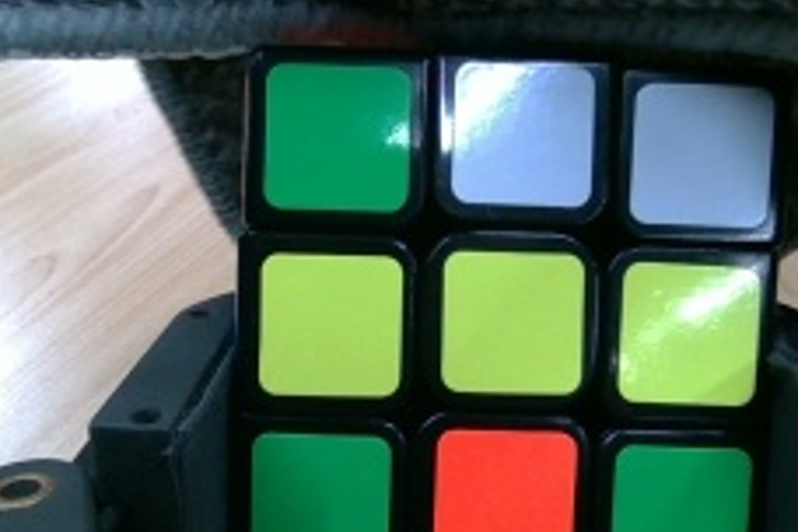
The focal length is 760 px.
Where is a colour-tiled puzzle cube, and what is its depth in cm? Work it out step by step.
Location: (505, 288)
Edge pixels: (241, 313), (766, 335)
Span in pixels = sqrt((766 - 241)**2 + (335 - 313)**2) = 525 px
Real span ~ 5.8 cm
Distance = focal length * real span / span in pixels = 760 * 5.8 / 525 = 8.4 cm
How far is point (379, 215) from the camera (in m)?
0.083
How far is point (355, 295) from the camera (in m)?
0.083
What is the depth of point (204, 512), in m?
0.077
